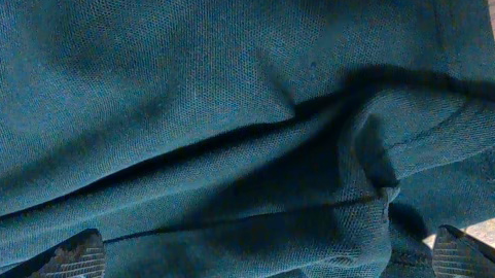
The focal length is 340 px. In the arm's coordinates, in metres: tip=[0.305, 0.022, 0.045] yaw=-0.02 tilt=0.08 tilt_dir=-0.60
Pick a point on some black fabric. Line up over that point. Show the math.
Black fabric: pixel (228, 104)
Spot straight below the gripper: (258, 160)
Offset right in the image ≈ -0.012 m
Offset up in the image ≈ 0.026 m
Image right, in the arm's axes = (cos(yaw), sin(yaw)) = (cos(-0.02), sin(-0.02)) = (1.000, -0.020)
Image up, in the arm's axes = (-sin(yaw), cos(yaw)) = (0.020, 1.000)
Move = offset right × image right + offset up × image up = -0.012 × (1.000, -0.020) + 0.026 × (0.020, 1.000) = (-0.011, 0.026) m
Target = tip + move = (0.305, 0.022) + (-0.011, 0.026) = (0.294, 0.048) m
Distance to move = √((-0.011)² + 0.026²) = 0.028 m
Lined up already (within 0.02 m)? 0.028 ≥ 0.02, so no
